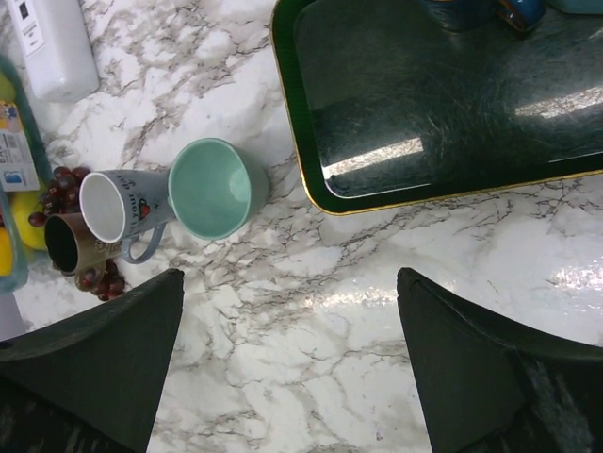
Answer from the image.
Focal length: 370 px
Q: To set a cup down right next to the mug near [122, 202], which side of the image should it go on, left or right?
A: left
Q: If the green cup and the mug were packed into a tray keeping their left-to-right order from the photo, which end would the green cup go in, right or left?
A: right
